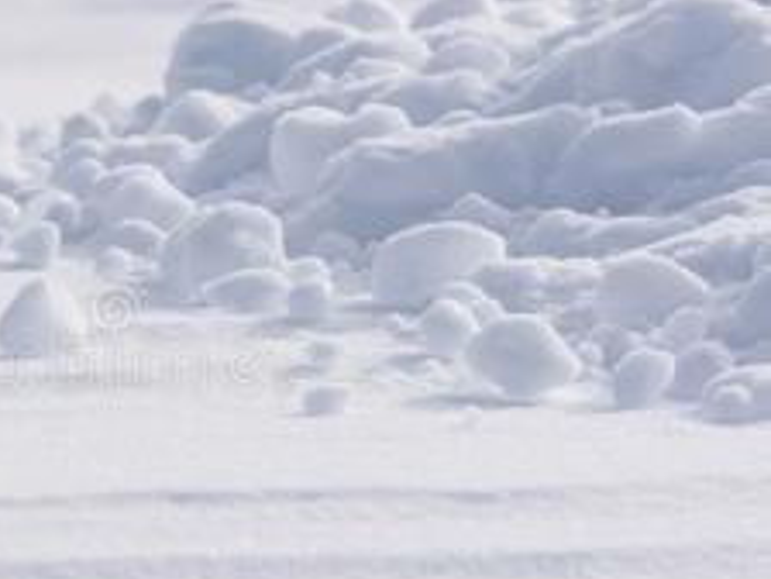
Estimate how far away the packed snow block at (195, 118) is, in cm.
869.5
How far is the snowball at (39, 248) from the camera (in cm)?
724.6
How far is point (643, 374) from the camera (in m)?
5.180
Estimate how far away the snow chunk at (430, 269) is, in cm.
625.4
